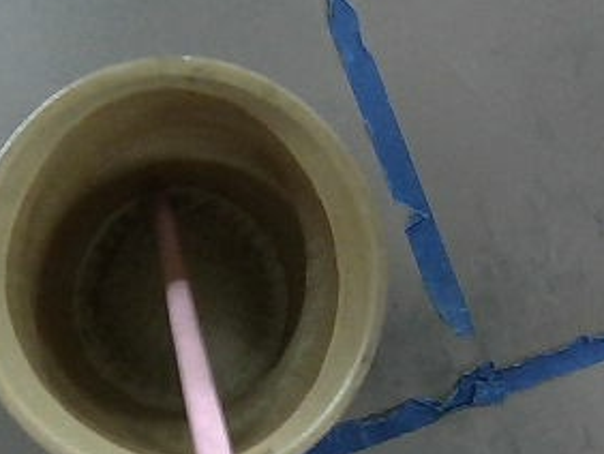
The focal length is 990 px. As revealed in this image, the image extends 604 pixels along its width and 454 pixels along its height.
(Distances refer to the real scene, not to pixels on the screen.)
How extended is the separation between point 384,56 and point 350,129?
0.026m

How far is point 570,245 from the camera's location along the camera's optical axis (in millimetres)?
325

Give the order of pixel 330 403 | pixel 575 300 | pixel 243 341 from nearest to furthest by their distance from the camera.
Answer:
pixel 330 403
pixel 243 341
pixel 575 300

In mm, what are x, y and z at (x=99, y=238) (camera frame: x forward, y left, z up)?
(296, 61, -3)

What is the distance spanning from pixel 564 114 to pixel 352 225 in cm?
15.7

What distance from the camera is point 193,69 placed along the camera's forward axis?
0.620 ft

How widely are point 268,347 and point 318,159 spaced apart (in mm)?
121

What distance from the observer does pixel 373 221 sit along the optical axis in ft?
0.635

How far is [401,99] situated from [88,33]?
0.336 feet

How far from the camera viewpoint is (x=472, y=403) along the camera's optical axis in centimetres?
31.6

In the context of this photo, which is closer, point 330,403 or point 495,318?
point 330,403

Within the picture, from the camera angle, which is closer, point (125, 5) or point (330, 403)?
point (330, 403)

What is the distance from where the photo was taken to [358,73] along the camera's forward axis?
32.4 cm

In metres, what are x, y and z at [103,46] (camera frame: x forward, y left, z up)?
(0.317, 0.064, 0.058)

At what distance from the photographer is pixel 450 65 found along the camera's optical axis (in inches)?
12.87

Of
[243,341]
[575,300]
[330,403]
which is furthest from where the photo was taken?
[575,300]

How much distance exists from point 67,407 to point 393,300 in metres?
0.147

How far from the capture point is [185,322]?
0.235 meters

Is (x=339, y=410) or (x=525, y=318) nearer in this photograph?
(x=339, y=410)

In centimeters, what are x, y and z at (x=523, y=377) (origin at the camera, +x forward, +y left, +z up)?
(31.9, -6.9, -4.8)

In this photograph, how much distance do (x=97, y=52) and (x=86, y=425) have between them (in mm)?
161

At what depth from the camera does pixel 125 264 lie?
30.1cm

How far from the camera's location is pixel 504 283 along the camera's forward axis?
12.66 inches
